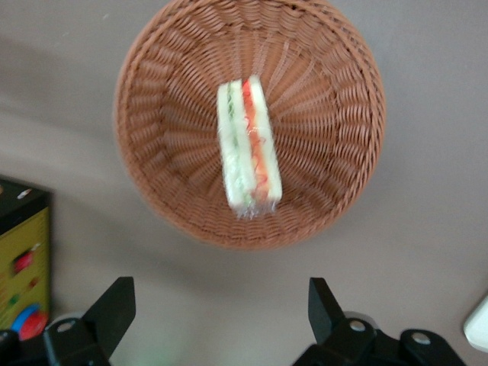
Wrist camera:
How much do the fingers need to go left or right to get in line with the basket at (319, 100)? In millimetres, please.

right: 99

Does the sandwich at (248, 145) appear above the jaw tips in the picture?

yes

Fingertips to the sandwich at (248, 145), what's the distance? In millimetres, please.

155

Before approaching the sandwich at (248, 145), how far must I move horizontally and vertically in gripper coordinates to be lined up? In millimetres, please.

right: 16, up: 71

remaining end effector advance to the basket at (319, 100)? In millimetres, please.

203

